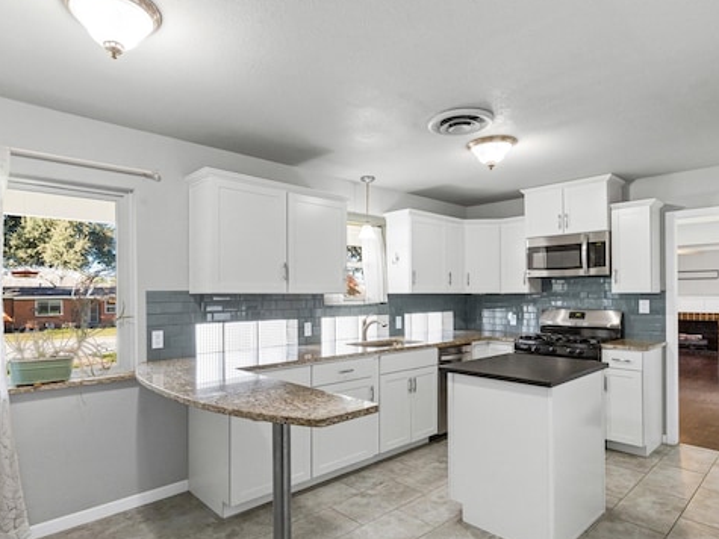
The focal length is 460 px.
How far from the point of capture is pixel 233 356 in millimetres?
3049

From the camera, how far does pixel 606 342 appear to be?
13.3 ft

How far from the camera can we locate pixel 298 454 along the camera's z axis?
9.45ft

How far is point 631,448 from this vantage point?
3.78m

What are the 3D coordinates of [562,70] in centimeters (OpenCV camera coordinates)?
(94, -93, 224)

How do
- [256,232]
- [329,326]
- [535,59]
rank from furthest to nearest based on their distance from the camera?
[329,326]
[256,232]
[535,59]

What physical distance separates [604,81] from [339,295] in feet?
8.23

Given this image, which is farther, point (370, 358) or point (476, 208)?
point (476, 208)

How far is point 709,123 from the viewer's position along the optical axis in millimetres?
2988

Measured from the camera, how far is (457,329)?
5.46 meters

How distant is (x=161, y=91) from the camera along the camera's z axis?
2.35 m

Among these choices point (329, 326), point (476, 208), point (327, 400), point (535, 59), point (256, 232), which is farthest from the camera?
point (476, 208)

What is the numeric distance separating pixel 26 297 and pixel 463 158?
3110 millimetres

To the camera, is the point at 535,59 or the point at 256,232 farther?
the point at 256,232

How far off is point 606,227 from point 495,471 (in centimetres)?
266

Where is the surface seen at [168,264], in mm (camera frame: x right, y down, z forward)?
(-1267, -31, 2950)

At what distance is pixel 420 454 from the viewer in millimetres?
3694

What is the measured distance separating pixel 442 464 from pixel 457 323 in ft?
7.26

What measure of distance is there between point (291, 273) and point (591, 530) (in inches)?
94.5

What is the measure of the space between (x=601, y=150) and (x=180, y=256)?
10.2ft

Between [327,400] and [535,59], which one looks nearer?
[327,400]

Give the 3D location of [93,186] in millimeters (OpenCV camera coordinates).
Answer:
(-1611, -494, 2682)

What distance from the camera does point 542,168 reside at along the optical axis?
3986mm
